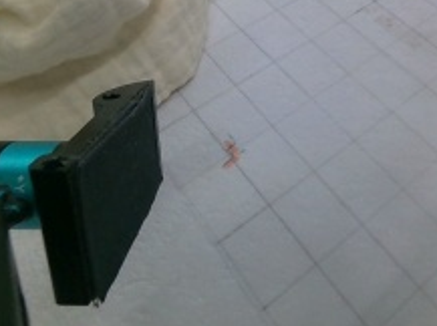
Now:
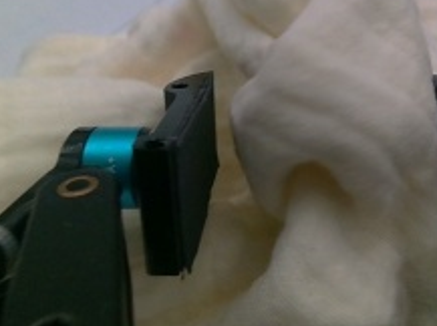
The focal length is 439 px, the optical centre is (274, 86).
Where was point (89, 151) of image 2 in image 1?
on the gripper
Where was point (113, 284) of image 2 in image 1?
on the gripper
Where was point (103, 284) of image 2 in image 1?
on the gripper
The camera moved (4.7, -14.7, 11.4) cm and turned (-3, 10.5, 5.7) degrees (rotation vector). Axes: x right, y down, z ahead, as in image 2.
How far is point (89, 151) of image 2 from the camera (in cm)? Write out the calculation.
Same point in image 1: it moves with the camera, so can't triangulate
Estimated depth: about 8.0 cm
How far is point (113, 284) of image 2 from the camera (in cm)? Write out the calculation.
Same point in image 1: it moves with the camera, so can't triangulate
Estimated depth: about 5.1 cm
